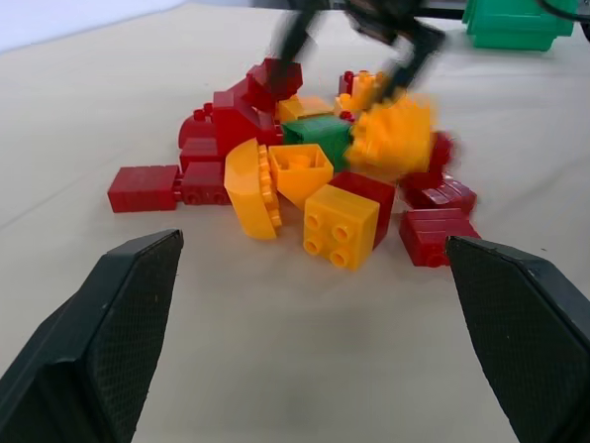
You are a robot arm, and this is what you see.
From where the picture was taken, point 126,169 is about 10 in away.
The distance from point 251,205 to point 126,169 is 4 in.
A string stretched from point 354,1 to point 113,270 would measure 9 in.
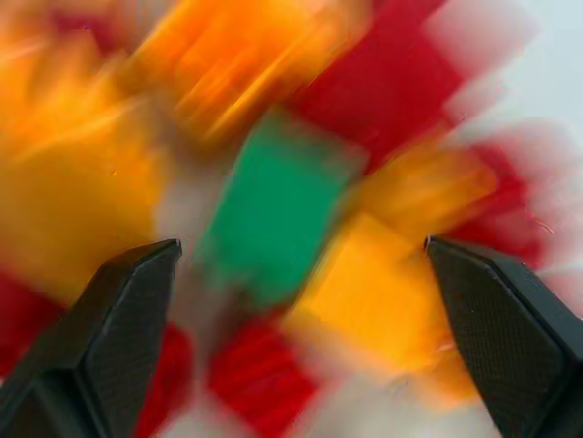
From where the picture was taken, point 134,263 is about 3 in away.
The distance from point 127,246 to point 385,302 is 3 in.
A string stretched from point 134,263 to point 411,247 would measure 3 in.
